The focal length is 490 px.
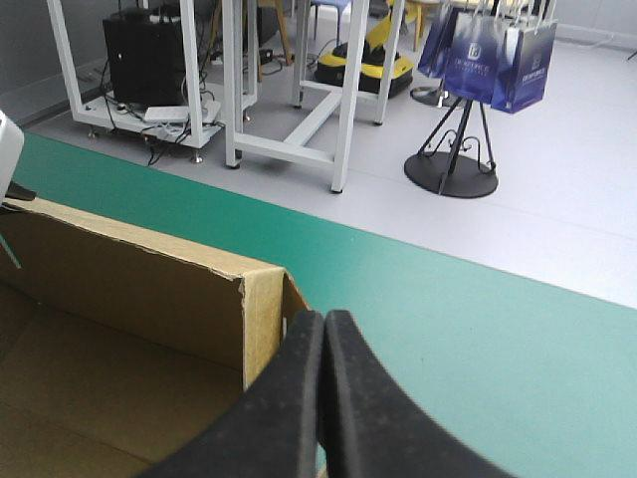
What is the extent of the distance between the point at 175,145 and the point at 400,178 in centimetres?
128.8

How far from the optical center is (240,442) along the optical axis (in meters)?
0.067

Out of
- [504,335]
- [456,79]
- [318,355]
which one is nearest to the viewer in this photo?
[318,355]

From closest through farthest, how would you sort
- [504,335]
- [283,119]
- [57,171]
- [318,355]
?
[318,355] < [504,335] < [57,171] < [283,119]

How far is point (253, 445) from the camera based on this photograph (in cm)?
6.6

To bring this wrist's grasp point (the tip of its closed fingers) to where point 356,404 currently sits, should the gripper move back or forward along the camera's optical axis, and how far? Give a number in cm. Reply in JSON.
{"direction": "back", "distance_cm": 4.4}

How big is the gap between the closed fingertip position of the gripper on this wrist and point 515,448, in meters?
0.450

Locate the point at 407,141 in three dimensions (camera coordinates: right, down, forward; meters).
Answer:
(0.576, -0.473, 3.148)

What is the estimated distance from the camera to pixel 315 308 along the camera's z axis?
0.625 meters

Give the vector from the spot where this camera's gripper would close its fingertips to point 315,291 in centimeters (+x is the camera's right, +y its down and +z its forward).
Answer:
(-0.5, 6.8, 52.9)

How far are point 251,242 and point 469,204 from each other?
201.1cm

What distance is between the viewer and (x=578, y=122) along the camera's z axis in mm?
3550

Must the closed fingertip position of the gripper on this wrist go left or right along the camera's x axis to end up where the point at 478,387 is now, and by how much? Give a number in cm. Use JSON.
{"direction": "right", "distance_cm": 17.4}

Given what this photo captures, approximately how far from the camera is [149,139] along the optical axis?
2.822 metres

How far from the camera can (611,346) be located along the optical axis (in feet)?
1.989

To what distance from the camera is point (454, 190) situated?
265.6 centimetres

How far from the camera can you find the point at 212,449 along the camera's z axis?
0.065m

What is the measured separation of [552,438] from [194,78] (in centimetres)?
225.4

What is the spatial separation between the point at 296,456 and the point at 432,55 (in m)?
2.822

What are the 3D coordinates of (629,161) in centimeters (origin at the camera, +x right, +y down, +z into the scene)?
(193.2, -33.5, 307.5)

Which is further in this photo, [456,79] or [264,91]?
[264,91]

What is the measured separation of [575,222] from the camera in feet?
8.091

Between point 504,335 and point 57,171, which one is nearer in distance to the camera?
point 504,335

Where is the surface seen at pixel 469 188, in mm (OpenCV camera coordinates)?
(828, -148, 2688)

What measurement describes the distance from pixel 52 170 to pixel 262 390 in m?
0.903

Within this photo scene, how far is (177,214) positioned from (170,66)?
210.9 cm
